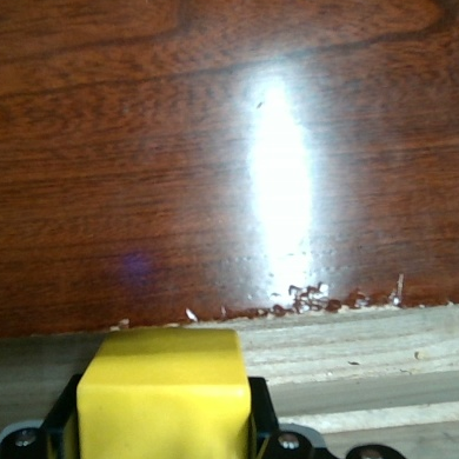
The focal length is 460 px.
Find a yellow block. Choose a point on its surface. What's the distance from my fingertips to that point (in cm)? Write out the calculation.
Where the fingertips would meet: at (171, 401), depth ≈ 16.4 cm
Yellow block: at (164, 393), depth ≈ 13.0 cm
Forward = object depth − fingertip depth = 13.0 − 16.4 = -3.4 cm
Right of the fingertips ≈ 0.0 cm
Down from the fingertips ≈ -1.5 cm
Straight-line distance = √(forward² + right² + down²) = √((-3.4)² + 0.0² + (-1.5)²) = 3.7 cm
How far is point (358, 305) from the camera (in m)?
0.149
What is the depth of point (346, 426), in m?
0.201
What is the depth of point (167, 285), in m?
0.143
